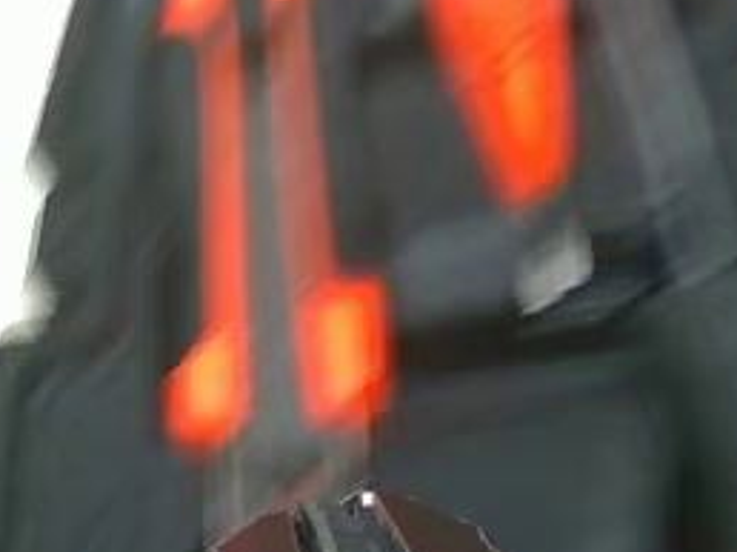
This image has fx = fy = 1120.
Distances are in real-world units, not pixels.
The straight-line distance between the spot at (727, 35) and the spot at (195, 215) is 89 mm.
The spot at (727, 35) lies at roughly 185 mm from the camera.
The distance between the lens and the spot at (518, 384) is 149 mm.
